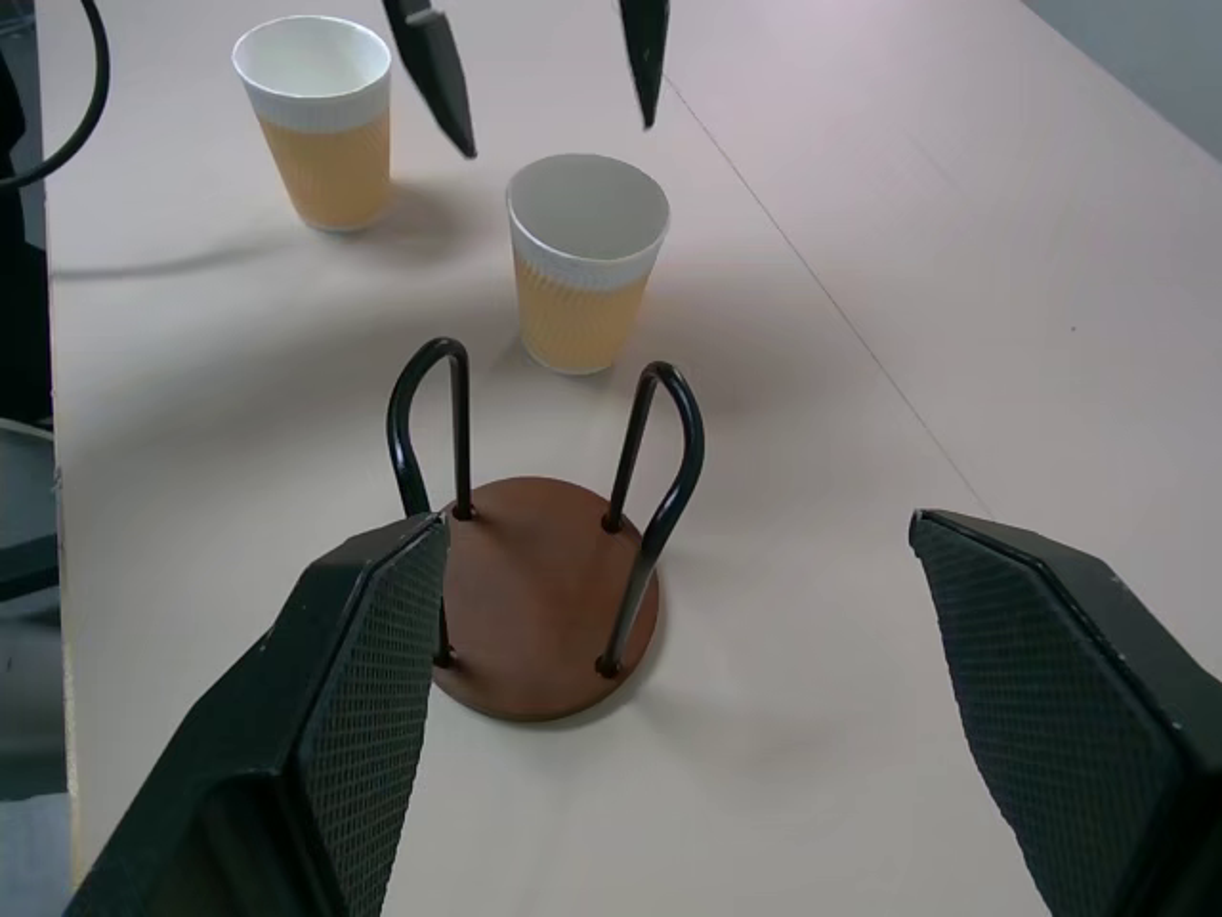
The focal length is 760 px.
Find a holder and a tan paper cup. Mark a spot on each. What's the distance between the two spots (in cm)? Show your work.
Holder: at (548, 606), depth: about 30.1 cm
Tan paper cup: at (316, 71), depth: about 38.0 cm
Difference in the image plane: about 28.5 cm
Depth difference = 38.0 - 30.1 = 7.9 cm
Straight-line distance = sqrt(difference in the image plane^2 + depth difference^2) = sqrt(28.5^2 + 7.9^2) = 29.6 cm
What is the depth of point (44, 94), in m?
0.43
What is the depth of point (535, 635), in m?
0.29
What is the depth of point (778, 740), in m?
0.29
